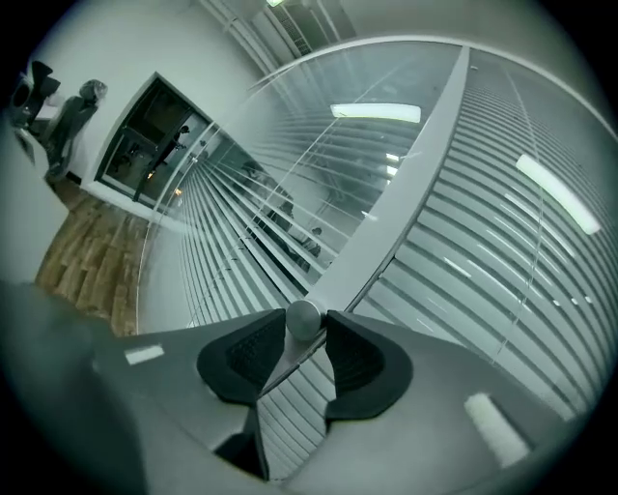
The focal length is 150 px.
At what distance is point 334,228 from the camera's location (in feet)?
0.551

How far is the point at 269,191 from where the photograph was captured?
0.246m

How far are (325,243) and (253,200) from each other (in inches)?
6.98

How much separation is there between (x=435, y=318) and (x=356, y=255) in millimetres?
93

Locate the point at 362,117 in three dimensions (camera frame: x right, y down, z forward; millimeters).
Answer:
(97, -230, 206)

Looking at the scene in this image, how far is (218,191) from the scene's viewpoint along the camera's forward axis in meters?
0.360

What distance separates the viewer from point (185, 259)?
0.320 m

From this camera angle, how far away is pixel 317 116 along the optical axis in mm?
269

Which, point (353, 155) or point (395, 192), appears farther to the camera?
point (353, 155)

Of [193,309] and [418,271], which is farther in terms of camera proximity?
[193,309]

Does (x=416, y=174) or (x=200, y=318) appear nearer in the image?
(x=416, y=174)

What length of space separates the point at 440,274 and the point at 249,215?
28.3 centimetres

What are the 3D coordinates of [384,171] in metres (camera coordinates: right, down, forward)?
(0.094, -0.091, 0.159)

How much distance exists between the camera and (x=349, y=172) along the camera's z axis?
18.3 centimetres

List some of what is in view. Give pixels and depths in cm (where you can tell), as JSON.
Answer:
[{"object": "small round silver knob", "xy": [304, 319], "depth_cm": 10.3}, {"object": "doorway", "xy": [154, 145]}]

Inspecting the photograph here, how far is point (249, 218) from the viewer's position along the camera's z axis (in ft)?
0.819

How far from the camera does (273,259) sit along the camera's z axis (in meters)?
0.193
